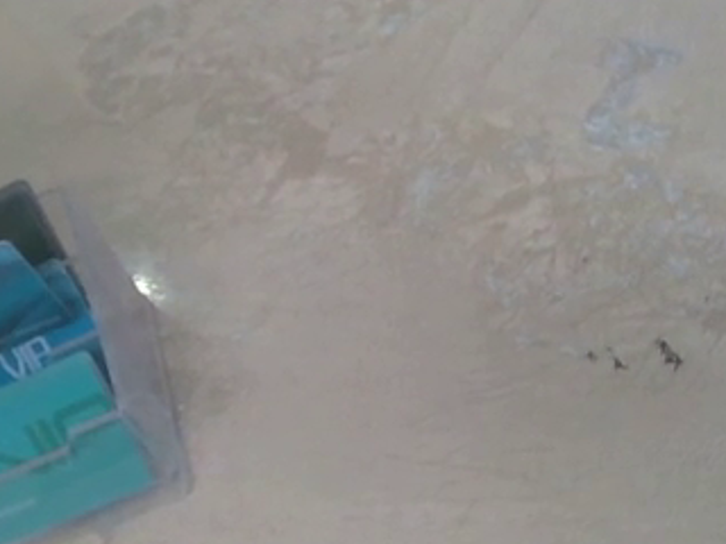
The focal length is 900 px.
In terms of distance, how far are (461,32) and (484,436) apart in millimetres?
195

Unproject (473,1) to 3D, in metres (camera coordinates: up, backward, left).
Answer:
(0.122, -0.428, -0.049)

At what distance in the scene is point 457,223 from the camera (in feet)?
1.204

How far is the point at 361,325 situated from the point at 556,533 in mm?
109

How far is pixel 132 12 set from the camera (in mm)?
502

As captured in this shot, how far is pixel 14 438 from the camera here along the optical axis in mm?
325

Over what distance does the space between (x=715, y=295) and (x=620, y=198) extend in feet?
0.174

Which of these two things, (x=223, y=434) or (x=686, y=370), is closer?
(x=686, y=370)

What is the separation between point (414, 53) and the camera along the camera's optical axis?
0.422m

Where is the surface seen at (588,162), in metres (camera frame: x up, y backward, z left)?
(0.042, -0.365, -0.087)

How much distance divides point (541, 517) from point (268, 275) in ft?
0.497

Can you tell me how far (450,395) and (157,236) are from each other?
0.162 m

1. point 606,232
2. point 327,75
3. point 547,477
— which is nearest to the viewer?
point 547,477

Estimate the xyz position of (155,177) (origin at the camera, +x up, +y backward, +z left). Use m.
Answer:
(0.045, -0.429, 0.100)

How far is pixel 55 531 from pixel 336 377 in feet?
0.421

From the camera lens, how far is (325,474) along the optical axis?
0.325 meters

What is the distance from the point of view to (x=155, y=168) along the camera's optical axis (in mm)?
432

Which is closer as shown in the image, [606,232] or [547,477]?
[547,477]

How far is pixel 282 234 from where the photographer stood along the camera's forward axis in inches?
15.32

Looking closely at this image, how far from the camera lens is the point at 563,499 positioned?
29.8cm

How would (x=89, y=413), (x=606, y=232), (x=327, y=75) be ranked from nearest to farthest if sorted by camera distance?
(x=89, y=413) → (x=606, y=232) → (x=327, y=75)

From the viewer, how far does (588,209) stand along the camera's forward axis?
354 millimetres

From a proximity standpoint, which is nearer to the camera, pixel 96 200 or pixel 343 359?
pixel 343 359
